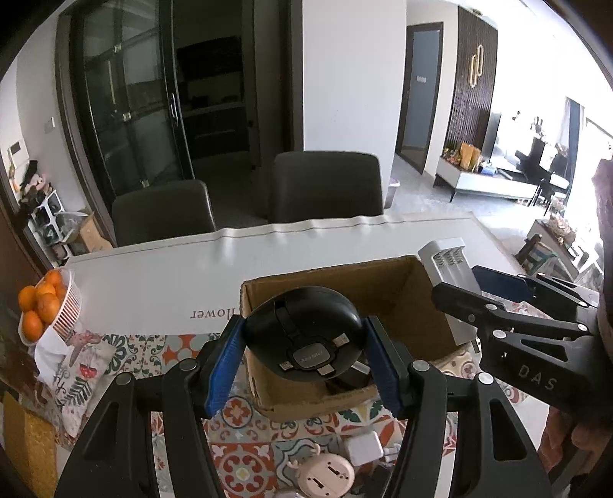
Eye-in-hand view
How much is the width of the round black gadget, in inches? Answer: ~2.1in
Estimate, in the real 3D scene, the distance from the round black gadget at (307, 334) to the cardboard box at (390, 289). Measure in inches. Answer: ~10.4in
